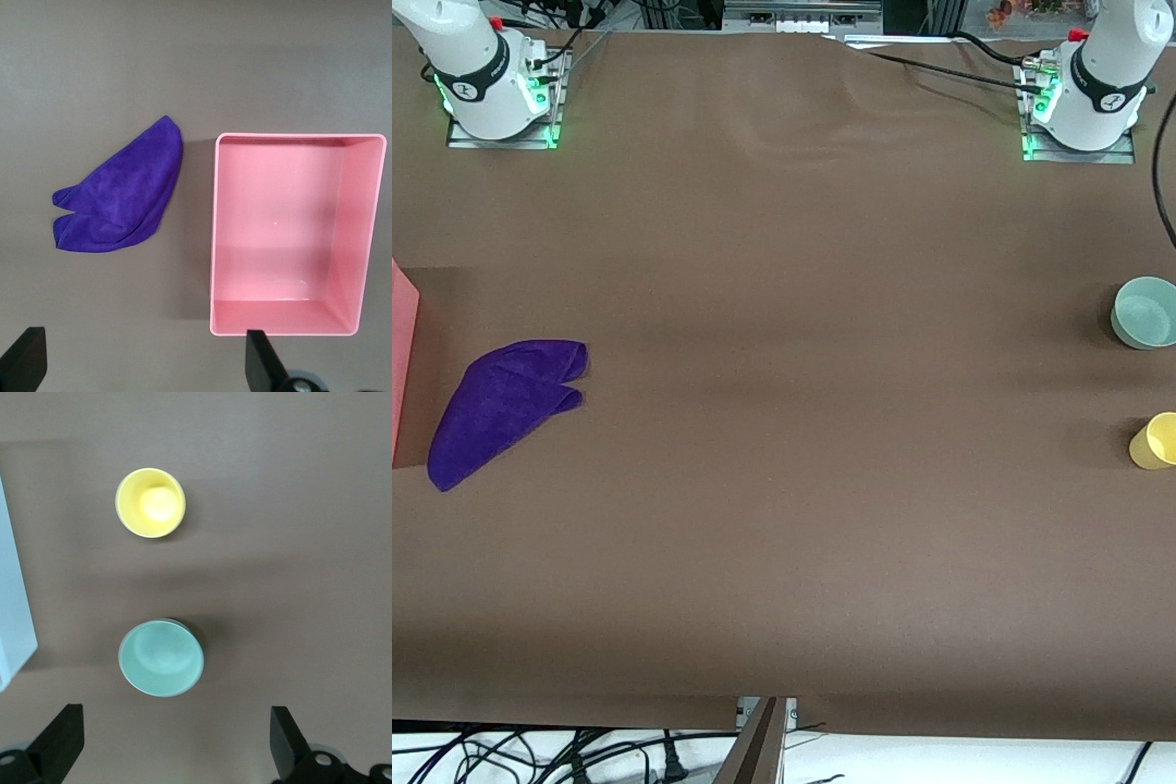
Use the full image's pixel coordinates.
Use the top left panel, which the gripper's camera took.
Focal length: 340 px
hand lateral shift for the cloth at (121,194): 7.1 cm left
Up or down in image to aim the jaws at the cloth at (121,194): up
